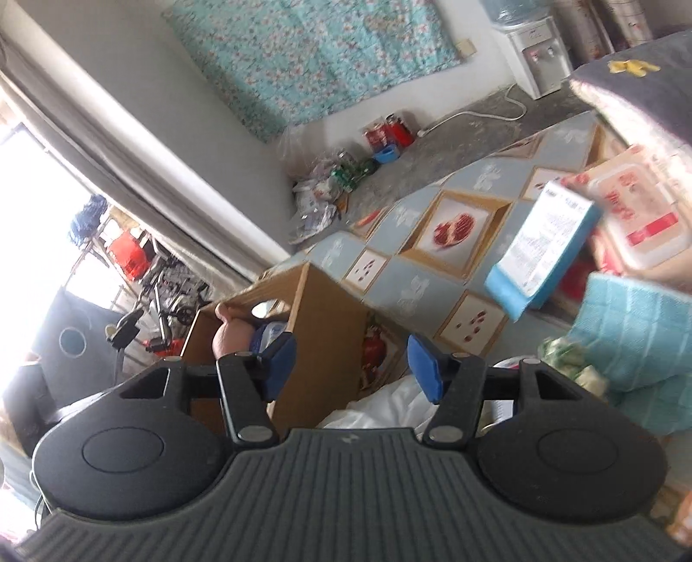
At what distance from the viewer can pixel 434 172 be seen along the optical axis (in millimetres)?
1405

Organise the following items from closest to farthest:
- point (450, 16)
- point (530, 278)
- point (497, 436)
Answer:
point (497, 436)
point (530, 278)
point (450, 16)

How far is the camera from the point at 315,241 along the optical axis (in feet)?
5.591

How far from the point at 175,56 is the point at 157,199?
0.877 meters

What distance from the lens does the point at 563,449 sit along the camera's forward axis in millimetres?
45

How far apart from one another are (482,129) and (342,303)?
4.308 feet

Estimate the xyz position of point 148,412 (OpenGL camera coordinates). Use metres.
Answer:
(-0.044, -0.032, -0.055)

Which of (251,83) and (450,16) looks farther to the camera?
(251,83)

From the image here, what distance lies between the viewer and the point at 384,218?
56.7 cm

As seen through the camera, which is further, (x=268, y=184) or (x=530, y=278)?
(x=268, y=184)

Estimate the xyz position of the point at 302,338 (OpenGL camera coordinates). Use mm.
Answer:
(-52, -80, -334)

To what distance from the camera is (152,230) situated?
4.842 ft

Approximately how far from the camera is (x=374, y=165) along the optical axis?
176.1cm

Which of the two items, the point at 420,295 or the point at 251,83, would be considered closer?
the point at 420,295

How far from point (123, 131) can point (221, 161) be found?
1.841 feet

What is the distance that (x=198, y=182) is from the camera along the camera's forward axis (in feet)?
4.640

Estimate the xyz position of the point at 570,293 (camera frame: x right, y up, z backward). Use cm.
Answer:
(22.1, -3.0, -27.4)

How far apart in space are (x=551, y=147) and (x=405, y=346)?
14.22 inches

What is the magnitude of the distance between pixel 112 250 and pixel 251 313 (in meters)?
1.906

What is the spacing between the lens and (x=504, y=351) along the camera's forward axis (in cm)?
29.6

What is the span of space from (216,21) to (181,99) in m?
0.479

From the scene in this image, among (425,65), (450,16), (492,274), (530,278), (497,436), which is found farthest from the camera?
(425,65)

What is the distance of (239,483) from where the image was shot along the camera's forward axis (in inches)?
1.65
